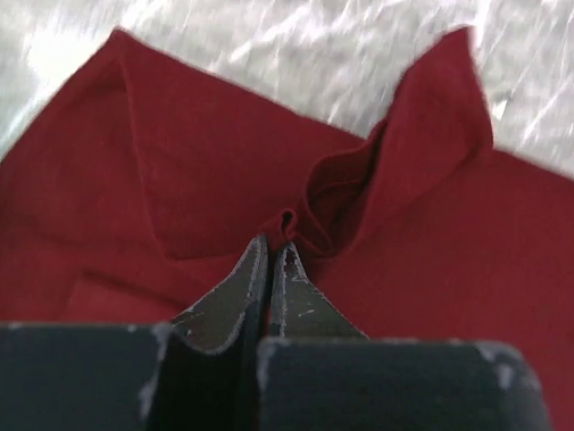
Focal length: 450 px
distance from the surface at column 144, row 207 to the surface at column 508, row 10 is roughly 0.252 m
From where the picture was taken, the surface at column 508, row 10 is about 0.273 m away.
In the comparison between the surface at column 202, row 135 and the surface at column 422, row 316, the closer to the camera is the surface at column 202, row 135.
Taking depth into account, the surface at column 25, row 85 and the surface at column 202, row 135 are 0.094 m apart.
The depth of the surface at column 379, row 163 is 0.260 m.
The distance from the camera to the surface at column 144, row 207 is 0.239 m.
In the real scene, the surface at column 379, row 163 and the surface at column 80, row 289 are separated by 0.180 m, point to point.
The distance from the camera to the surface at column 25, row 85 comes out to 0.229 m.
